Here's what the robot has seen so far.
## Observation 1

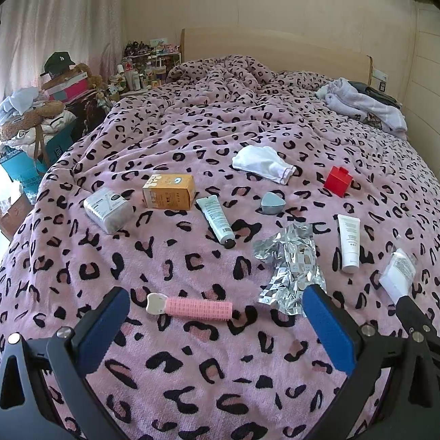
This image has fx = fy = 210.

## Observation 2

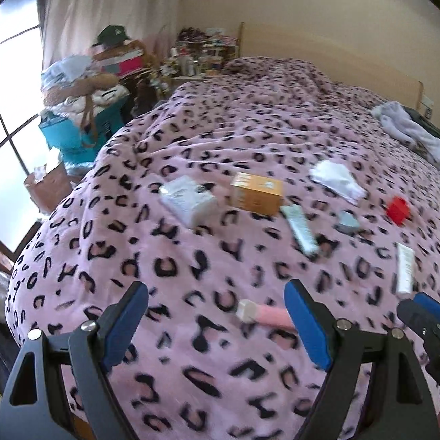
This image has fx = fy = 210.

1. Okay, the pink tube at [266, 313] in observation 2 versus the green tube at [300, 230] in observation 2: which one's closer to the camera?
the pink tube
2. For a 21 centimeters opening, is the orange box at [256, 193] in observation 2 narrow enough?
yep
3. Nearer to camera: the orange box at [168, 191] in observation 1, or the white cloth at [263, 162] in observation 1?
the orange box
